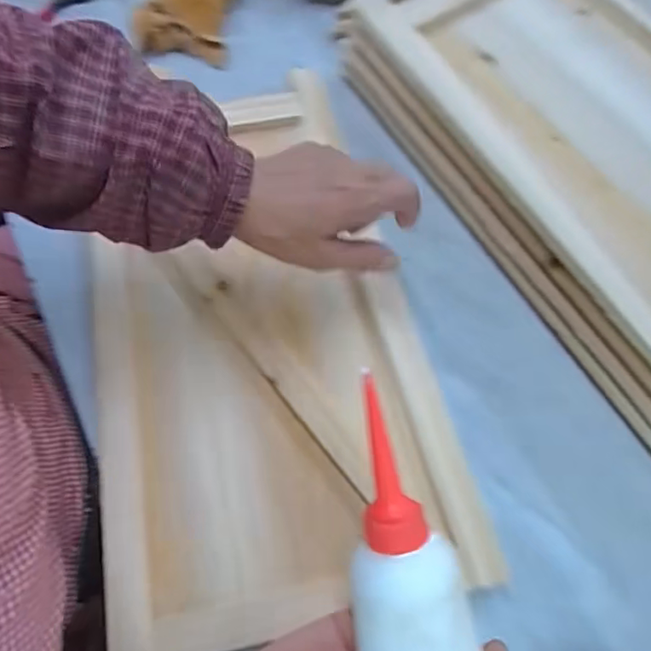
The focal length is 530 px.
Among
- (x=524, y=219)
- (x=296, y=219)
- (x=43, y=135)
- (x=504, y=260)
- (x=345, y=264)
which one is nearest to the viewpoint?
(x=43, y=135)

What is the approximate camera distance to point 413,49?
1.482ft

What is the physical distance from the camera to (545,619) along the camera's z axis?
1.129ft

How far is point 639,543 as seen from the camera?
0.371 metres

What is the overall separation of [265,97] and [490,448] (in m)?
0.355

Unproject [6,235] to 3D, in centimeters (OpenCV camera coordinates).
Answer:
(-30.4, -8.2, 49.8)

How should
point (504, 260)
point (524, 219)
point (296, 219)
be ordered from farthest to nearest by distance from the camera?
point (504, 260) > point (524, 219) > point (296, 219)

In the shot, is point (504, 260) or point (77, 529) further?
point (504, 260)

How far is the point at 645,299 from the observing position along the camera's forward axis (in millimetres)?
380

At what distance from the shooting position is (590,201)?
0.411 metres

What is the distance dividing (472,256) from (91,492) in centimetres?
35.6

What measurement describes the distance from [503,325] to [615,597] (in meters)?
0.209

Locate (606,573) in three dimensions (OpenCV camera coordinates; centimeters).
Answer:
(19.3, 17.3, 36.0)

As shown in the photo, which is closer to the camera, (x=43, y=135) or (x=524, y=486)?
(x=43, y=135)

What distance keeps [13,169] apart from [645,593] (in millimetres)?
465

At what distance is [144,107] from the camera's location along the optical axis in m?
0.276

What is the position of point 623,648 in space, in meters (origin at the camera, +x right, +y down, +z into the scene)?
(0.194, 0.213, 0.337)

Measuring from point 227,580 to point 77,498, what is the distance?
0.404ft

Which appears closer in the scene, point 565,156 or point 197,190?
point 197,190

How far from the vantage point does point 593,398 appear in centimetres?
40.9

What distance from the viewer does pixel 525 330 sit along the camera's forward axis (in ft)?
1.421

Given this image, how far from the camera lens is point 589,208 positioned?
1.339ft

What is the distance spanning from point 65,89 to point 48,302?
0.654 feet
